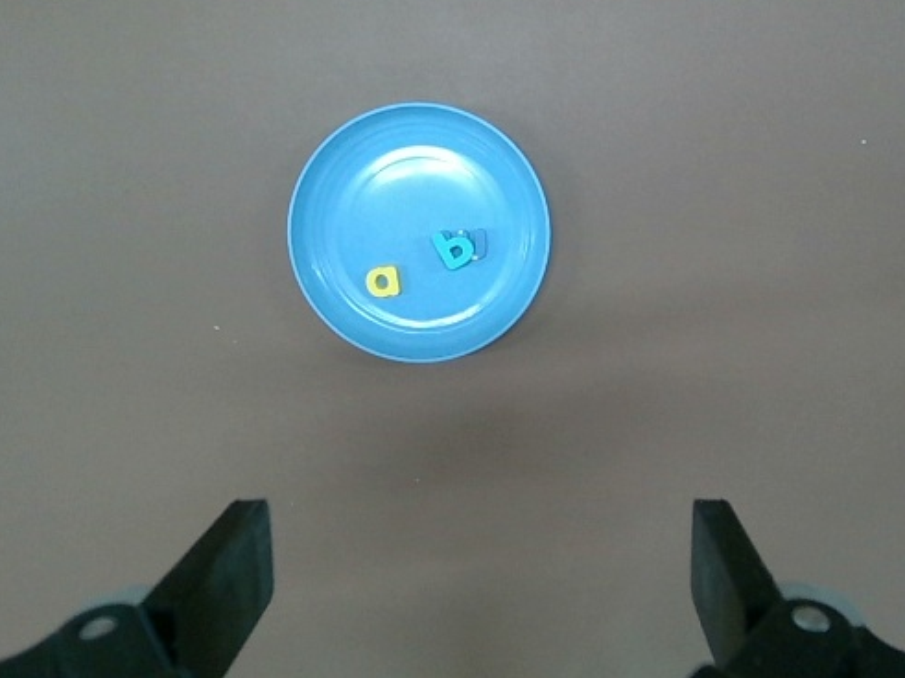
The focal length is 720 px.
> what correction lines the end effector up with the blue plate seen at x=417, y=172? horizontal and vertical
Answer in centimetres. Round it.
8 centimeters left, 8 centimeters up.
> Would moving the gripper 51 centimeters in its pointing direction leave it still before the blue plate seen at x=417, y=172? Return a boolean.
False
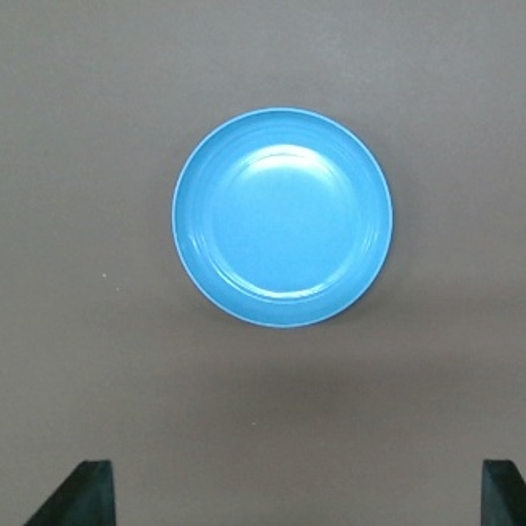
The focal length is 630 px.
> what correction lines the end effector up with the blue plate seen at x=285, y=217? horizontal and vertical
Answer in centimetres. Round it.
4 centimeters left, 5 centimeters up.
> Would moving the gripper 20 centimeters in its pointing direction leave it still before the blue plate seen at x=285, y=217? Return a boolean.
True
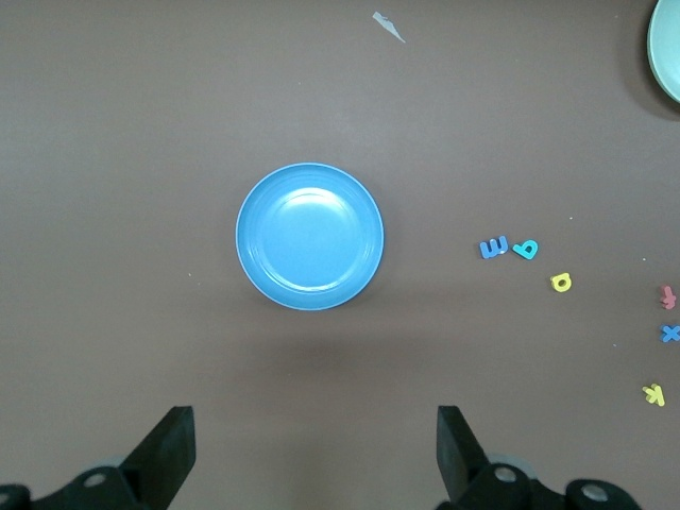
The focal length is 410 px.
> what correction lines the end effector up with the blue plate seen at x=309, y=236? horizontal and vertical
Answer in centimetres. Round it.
4 centimeters left, 6 centimeters up.
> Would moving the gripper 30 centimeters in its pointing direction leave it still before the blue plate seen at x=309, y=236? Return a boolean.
True
